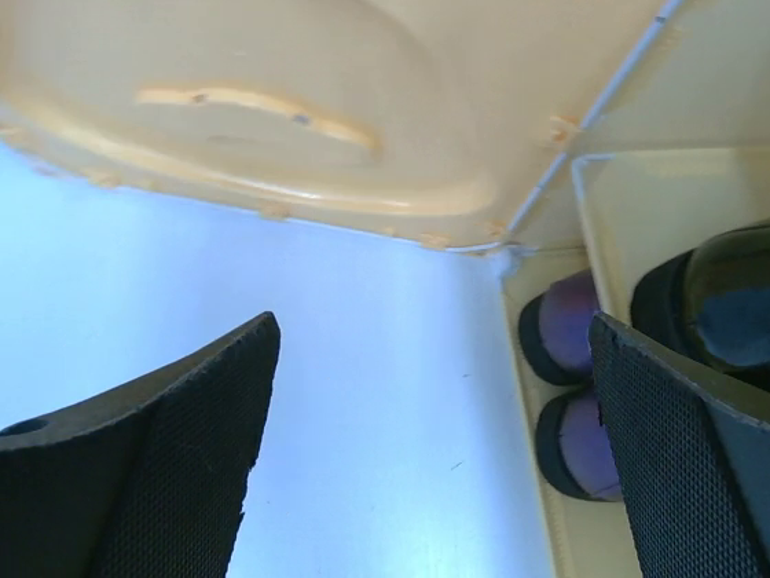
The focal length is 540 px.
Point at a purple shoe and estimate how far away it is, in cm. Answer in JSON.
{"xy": [572, 447], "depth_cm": 33.6}
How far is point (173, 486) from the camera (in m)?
0.090
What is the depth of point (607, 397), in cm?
13.2
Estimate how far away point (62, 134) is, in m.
0.329
